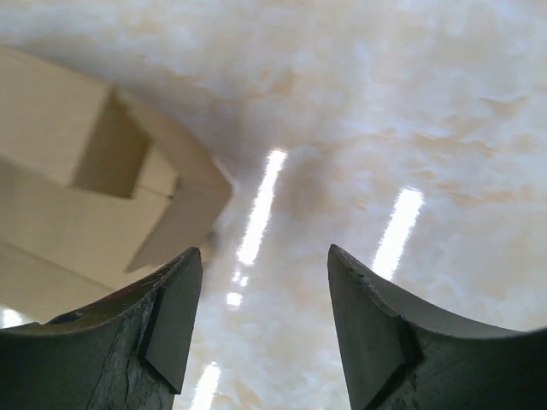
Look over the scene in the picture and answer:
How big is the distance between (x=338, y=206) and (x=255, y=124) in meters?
0.081

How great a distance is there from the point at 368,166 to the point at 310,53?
0.085 meters

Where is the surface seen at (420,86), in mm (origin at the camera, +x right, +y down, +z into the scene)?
(94, -78, 214)

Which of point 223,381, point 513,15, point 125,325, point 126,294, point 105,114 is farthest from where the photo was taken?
point 223,381

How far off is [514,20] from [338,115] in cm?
11.7

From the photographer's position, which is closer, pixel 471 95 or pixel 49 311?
pixel 471 95

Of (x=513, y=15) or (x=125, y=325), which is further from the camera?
(x=513, y=15)

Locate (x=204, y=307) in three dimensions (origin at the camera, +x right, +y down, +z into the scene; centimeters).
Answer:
(-5.3, 7.8, 25.9)

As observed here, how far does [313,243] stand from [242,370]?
0.116 metres

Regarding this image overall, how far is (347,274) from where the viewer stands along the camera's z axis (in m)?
0.113

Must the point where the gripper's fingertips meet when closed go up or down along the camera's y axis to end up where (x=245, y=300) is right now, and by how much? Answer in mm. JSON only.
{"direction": "down", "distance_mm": 50}

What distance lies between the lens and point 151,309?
0.275ft

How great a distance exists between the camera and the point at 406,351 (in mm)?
65

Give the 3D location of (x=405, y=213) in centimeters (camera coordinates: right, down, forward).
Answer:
(8.9, 0.4, 22.5)

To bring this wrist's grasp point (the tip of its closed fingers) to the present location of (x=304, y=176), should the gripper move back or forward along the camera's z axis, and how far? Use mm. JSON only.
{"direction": "forward", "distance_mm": 84}

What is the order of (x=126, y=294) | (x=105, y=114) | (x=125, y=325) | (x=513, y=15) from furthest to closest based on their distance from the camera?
(x=513, y=15), (x=105, y=114), (x=126, y=294), (x=125, y=325)

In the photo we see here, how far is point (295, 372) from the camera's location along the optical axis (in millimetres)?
253

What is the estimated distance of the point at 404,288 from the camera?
0.232m

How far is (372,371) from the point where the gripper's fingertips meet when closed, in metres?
0.073

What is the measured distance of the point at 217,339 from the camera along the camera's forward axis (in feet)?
0.855

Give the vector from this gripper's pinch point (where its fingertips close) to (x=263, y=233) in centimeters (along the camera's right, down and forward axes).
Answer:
(-0.3, -0.1, 9.4)

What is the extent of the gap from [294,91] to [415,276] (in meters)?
0.151

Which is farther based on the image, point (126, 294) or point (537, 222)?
point (537, 222)

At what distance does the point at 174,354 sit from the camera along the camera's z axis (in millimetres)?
104

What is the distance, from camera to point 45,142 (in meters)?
0.151

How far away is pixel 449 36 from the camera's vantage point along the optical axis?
0.207 metres

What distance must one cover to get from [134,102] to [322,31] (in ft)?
0.434
